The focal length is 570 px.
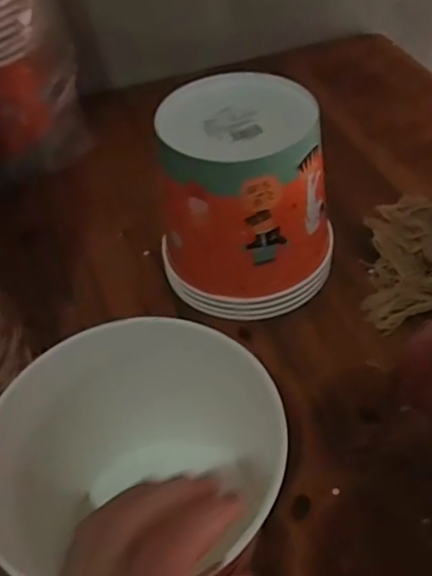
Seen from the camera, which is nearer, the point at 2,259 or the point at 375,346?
the point at 375,346

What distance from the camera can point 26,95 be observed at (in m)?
0.658

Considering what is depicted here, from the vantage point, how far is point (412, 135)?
2.238ft

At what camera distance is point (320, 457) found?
41.9cm

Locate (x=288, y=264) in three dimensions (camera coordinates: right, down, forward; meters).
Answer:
(0.062, -0.020, 0.483)

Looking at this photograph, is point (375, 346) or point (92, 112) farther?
point (92, 112)

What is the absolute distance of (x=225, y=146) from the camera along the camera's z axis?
442 mm

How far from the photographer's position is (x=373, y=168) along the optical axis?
0.649 metres

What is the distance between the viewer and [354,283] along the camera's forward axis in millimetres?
531

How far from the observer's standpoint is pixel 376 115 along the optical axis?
713 mm

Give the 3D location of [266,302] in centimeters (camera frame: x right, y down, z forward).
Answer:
(4.7, 1.4, 52.5)

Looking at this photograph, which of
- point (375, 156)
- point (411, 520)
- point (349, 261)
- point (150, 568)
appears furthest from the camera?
point (375, 156)

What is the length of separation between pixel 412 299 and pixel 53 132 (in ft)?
1.495

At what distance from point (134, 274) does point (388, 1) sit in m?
0.611

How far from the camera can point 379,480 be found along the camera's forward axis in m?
0.405

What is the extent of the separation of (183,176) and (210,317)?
138 mm

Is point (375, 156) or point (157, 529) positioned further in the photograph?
point (375, 156)

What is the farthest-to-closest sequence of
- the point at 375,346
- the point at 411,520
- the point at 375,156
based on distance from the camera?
the point at 375,156 → the point at 375,346 → the point at 411,520

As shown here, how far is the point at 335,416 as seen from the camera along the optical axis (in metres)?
0.440

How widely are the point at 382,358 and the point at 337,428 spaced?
0.262 ft

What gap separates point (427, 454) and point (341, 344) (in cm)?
12.1

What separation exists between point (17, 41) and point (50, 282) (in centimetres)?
23.7

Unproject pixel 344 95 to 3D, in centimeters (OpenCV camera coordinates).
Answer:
(16.5, -24.6, 73.7)
